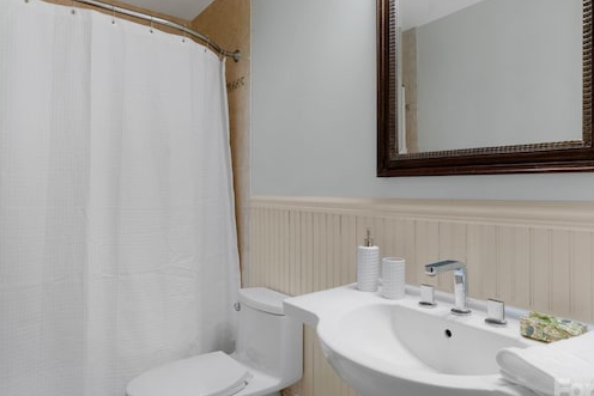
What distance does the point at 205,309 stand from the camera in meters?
1.87

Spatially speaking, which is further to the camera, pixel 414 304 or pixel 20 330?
pixel 20 330

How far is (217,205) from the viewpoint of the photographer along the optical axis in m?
1.92

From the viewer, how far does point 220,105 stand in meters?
1.96

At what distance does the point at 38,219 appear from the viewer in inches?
54.7

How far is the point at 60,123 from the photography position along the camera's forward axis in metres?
1.45

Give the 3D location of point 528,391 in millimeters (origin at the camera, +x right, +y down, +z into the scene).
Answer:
(358, 300, 600)

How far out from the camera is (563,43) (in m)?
0.90

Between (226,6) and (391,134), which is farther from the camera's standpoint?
(226,6)

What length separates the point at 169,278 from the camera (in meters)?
1.70

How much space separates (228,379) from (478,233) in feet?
3.41

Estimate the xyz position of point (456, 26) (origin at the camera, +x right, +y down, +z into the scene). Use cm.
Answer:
(47, -50, 112)

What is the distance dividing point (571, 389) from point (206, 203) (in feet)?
5.16

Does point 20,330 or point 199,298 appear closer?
point 20,330

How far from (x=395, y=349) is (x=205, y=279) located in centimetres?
109

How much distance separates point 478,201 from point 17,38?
1617 mm

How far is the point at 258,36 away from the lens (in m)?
1.92

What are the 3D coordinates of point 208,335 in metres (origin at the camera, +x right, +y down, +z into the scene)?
(-0.43, 0.67, 1.88)

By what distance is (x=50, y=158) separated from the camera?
142 cm

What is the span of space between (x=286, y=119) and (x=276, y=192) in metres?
0.34

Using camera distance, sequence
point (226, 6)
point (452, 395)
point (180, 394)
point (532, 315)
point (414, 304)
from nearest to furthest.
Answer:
point (452, 395), point (532, 315), point (414, 304), point (180, 394), point (226, 6)

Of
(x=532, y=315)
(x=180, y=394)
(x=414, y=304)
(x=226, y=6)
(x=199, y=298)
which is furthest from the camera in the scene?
(x=226, y=6)

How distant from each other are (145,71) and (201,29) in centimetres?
98
